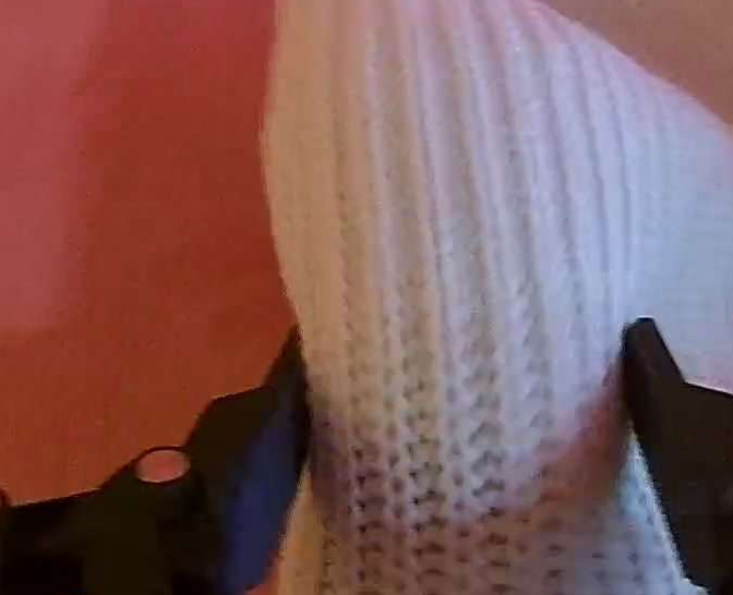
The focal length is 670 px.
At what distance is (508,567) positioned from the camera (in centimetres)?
10.5

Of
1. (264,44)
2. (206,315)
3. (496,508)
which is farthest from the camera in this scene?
(264,44)

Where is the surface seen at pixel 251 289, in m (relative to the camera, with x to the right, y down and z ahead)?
(-0.034, -0.002, 0.196)

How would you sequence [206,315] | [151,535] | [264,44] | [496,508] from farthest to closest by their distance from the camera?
[264,44]
[206,315]
[496,508]
[151,535]

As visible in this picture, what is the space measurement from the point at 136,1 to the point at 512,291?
0.201 m

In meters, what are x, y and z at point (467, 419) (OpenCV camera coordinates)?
(0.016, 0.020, 0.110)

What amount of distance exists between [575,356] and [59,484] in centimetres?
13.9

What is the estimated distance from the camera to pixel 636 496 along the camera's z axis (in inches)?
4.21

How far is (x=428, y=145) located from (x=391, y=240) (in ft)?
0.063

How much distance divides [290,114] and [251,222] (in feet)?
0.243

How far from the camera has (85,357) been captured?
0.594ft

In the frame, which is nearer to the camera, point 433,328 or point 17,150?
point 433,328

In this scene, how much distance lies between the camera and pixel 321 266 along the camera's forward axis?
0.122 meters

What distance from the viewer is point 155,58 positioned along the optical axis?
0.224 metres

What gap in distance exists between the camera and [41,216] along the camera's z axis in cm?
19.5

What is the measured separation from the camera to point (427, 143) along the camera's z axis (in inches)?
4.74

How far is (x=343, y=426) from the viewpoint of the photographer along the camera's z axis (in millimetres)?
114

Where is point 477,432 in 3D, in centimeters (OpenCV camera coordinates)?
(1.8, 2.3, 10.9)

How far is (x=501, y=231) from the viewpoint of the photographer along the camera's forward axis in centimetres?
11.6

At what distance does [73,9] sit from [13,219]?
94mm

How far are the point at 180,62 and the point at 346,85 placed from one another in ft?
0.404

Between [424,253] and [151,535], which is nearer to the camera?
[151,535]

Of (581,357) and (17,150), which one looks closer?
(581,357)
